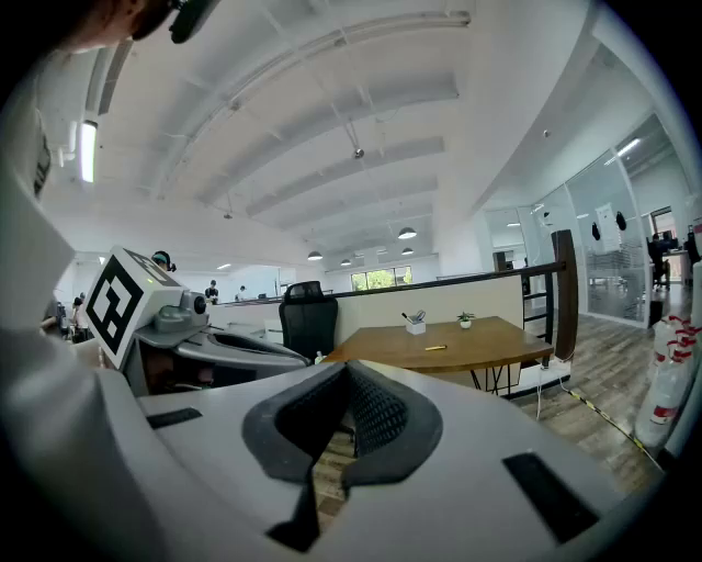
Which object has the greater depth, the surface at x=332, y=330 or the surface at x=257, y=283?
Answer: The surface at x=257, y=283 sits farther back.
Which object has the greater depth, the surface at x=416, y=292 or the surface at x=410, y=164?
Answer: The surface at x=410, y=164 sits farther back.
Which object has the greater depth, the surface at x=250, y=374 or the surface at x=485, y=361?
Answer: The surface at x=485, y=361 sits farther back.
